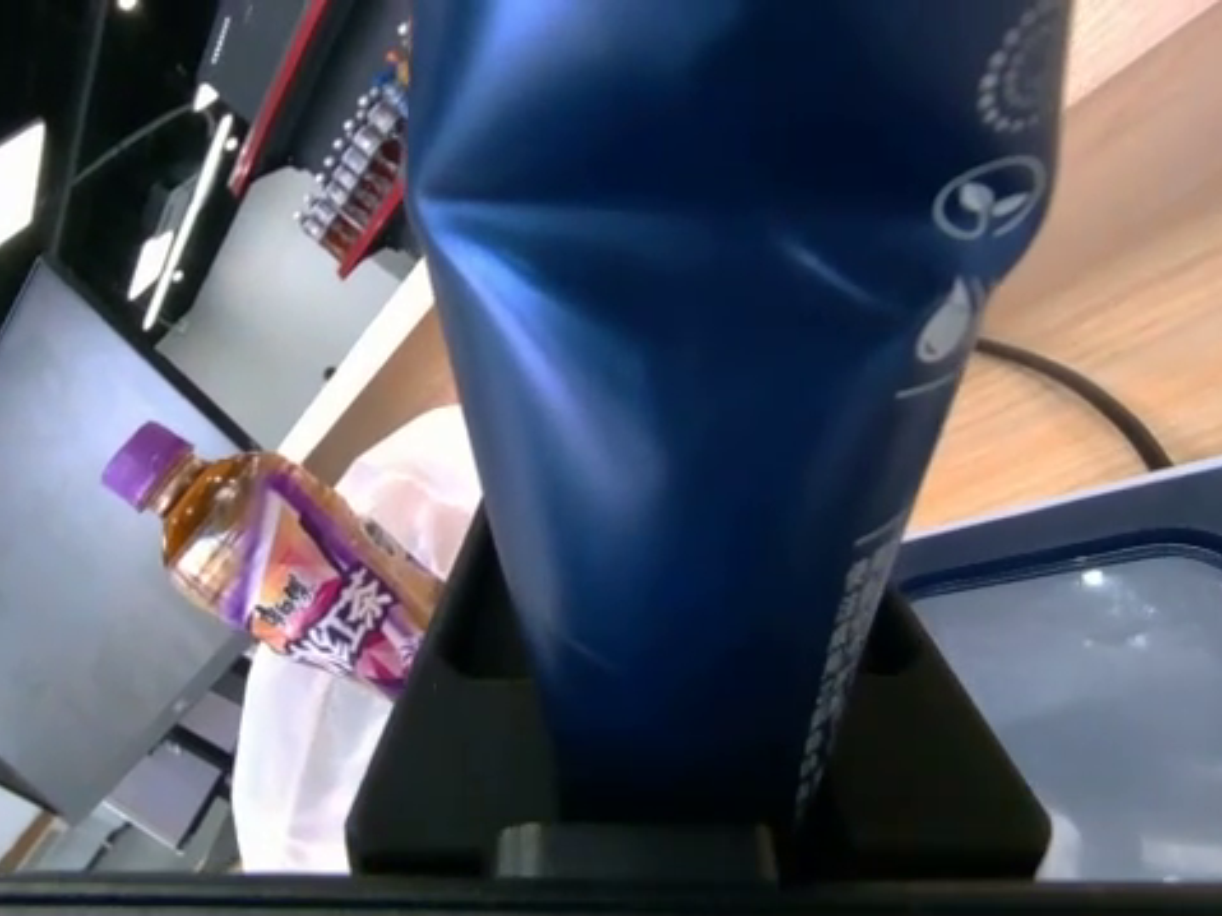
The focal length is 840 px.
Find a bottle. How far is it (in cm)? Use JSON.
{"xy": [294, 570], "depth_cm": 29.7}
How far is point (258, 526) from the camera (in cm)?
29.6
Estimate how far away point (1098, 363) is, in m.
0.261
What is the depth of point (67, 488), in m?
0.614
